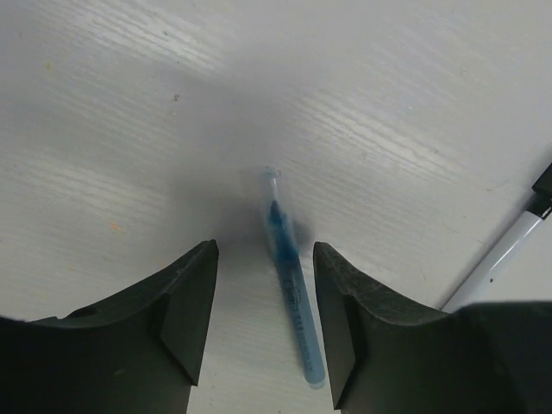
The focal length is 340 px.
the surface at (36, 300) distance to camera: 14.9 centimetres
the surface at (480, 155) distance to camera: 15.3 centimetres
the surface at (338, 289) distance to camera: 9.0 centimetres
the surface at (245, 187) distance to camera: 14.4 centimetres
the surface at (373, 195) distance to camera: 15.3 centimetres
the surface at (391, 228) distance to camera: 16.0 centimetres
